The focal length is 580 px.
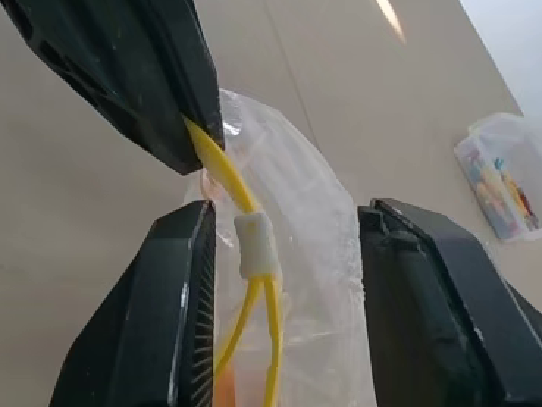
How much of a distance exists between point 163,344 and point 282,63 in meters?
0.320

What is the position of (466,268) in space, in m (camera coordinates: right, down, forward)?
(0.023, 0.008, 0.072)

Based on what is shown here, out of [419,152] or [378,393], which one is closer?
[378,393]

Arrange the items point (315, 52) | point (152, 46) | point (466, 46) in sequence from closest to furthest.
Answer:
point (152, 46), point (315, 52), point (466, 46)

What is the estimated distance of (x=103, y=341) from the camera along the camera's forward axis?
0.066 m

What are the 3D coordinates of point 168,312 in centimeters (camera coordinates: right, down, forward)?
(-1.2, 1.3, 6.8)

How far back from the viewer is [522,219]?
44.8cm

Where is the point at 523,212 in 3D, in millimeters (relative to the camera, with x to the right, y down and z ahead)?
(211, 7, 498)

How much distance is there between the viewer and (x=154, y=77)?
113mm

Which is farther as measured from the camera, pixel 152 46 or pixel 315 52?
pixel 315 52

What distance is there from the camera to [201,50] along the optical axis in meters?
0.115

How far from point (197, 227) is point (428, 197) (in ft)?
1.176

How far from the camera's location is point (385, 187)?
1.261 ft

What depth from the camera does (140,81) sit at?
0.367 feet

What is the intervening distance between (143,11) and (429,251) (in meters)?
0.071

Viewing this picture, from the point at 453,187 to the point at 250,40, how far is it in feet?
0.670

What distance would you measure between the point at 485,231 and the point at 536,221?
0.081m

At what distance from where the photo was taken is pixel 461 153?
18.98 inches

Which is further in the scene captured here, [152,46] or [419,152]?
[419,152]

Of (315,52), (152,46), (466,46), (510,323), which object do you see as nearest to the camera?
(510,323)

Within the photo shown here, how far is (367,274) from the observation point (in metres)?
0.092

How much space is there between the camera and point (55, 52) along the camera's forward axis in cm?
11.3
